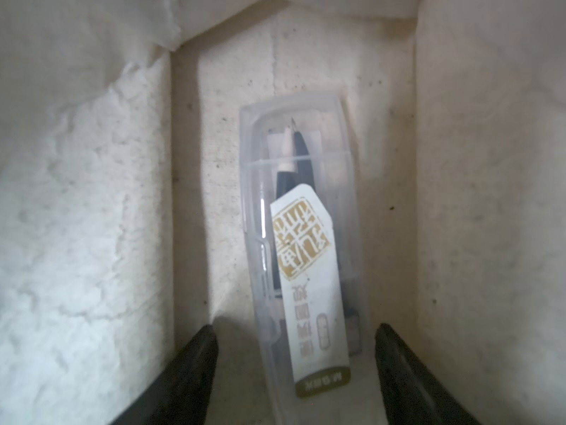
What is the Euclidean distance between point <216, 255> and point <358, 34> (inches)? 4.5
What is the distance between the camera and point <134, 320> (inches)? 3.2
Tell me which of point <81, 317> and point <296, 167> is more distant from the lens. point <296, 167>
Could you estimate how far point <216, 255> is from the camera (inches)? 3.8
What's nearer the camera in this picture, point <358, 34> or point <27, 196>? point <27, 196>
